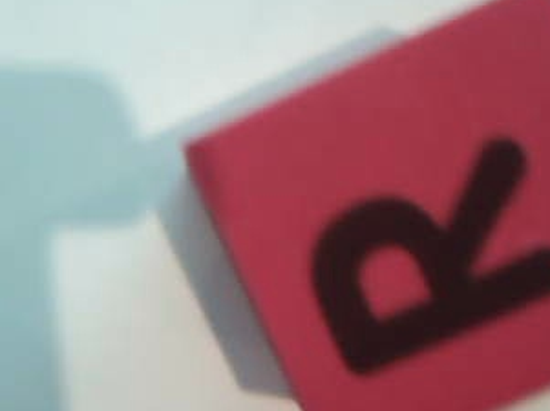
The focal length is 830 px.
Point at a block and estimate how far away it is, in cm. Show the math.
Position in the image: (432, 218)
Endpoints: (366, 59), (516, 398)
Span in pixels = √((516 - 366)² + (398 - 59)²) = 371 px
Actual span ≈ 4.8 cm
Distance = focal length · actual span / span in pixels = 830 · 4.8 / 371 = 10.7 cm
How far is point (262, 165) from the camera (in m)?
0.105
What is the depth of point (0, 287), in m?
0.157
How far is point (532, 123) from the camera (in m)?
0.104
